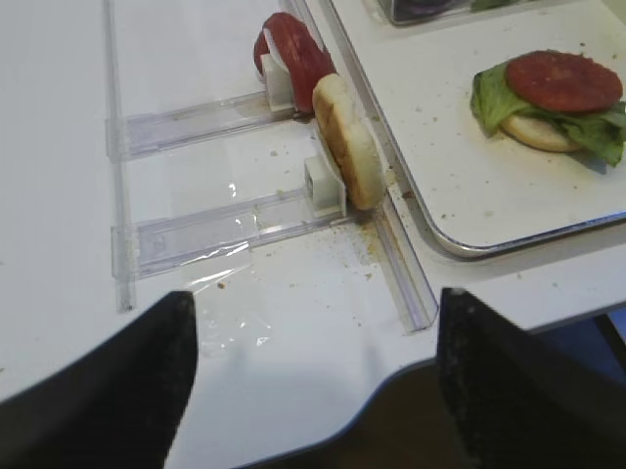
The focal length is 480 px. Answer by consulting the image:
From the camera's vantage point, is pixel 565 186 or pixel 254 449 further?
pixel 565 186

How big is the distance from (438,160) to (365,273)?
10.4cm

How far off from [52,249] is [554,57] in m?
0.381

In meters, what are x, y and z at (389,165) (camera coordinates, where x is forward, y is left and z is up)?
(0.350, -0.055, 0.033)

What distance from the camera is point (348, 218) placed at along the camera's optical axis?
0.322m

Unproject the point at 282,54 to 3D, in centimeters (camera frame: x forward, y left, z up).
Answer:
(33.9, 2.3, 11.1)

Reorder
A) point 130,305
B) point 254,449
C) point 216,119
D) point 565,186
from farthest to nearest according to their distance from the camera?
1. point 216,119
2. point 565,186
3. point 130,305
4. point 254,449

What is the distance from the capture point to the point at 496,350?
0.293 feet

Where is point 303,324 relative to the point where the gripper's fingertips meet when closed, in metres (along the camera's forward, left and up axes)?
(0.166, 0.007, -0.040)

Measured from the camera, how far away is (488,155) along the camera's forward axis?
34.7 centimetres

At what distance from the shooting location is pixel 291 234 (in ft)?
1.054

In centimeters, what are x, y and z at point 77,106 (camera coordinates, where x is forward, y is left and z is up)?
(39.4, 19.3, 8.5)

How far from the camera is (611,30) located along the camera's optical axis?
412 mm

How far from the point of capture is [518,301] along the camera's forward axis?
291 millimetres

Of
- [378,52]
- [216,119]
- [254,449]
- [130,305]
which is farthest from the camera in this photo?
[378,52]

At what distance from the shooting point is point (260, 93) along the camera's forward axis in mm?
393

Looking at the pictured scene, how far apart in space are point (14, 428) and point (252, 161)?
0.301 meters

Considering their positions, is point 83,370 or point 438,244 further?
point 438,244

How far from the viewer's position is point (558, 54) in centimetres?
36.3

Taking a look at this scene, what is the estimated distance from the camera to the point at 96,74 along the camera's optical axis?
0.414m

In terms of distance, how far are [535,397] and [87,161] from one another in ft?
1.177

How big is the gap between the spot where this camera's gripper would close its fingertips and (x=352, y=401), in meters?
0.163

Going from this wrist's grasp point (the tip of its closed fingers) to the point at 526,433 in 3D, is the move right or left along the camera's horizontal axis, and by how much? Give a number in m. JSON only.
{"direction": "right", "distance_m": 0.033}

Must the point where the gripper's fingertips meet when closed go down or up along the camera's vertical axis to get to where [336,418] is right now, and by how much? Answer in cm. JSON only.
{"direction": "down", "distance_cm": 8.4}

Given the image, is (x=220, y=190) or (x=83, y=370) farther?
(x=220, y=190)

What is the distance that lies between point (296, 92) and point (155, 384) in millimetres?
276

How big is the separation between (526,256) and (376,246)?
0.095m
